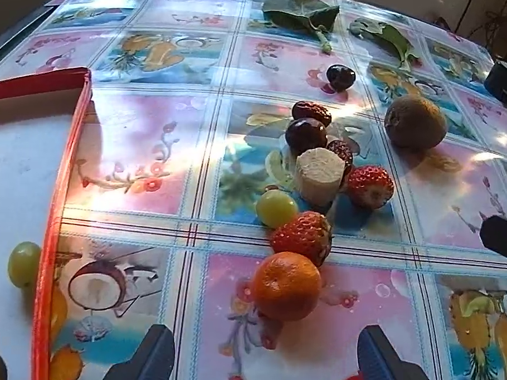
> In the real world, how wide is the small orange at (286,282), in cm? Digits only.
3.2
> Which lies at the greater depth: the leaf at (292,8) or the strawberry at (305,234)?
leaf
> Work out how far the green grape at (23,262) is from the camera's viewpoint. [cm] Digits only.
14.0
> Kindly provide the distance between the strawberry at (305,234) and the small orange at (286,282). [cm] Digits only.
2.9
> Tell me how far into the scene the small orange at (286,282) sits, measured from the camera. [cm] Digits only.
15.4
